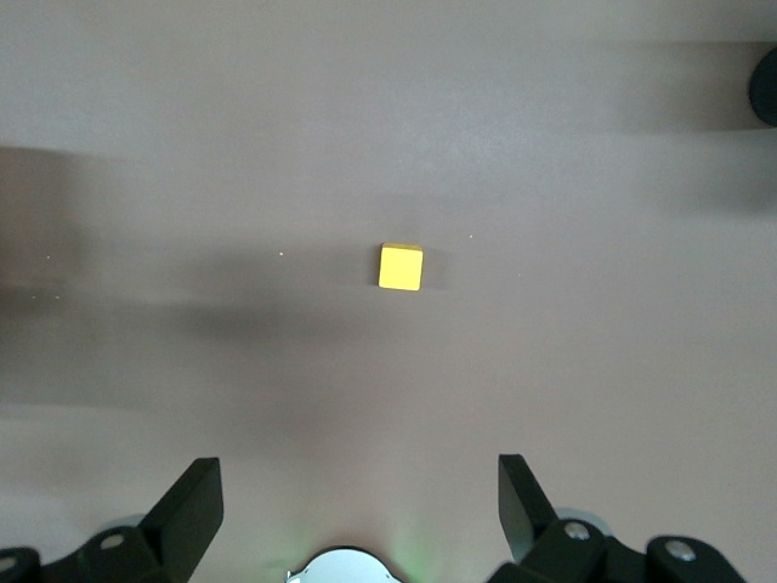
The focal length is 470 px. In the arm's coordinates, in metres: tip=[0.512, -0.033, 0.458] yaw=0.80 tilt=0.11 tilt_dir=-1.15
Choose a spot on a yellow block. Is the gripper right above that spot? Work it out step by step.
Yellow block: pixel (401, 260)
Spot straight below the gripper: (392, 270)
Gap right in the picture ≈ 0.011 m
Gap up in the picture ≈ 0.012 m
Picture right, in the arm's axes = (cos(yaw), sin(yaw)) = (cos(0.80), sin(0.80)) = (0.697, 0.717)
Picture up, in the arm's axes = (-sin(yaw), cos(yaw)) = (-0.717, 0.697)
Move = gap right * picture right + gap up * picture up = 0.011 * (0.697, 0.717) + 0.012 * (-0.717, 0.697) = (-0.001, 0.016) m
New position = tip + move = (0.512, -0.033) + (-0.001, 0.016) = (0.511, -0.017) m
Length of the move = sqrt((-0.001)^2 + 0.016^2) = 0.016 m
Lined up (within 0.02 m)? 0.016 < 0.02, so yes
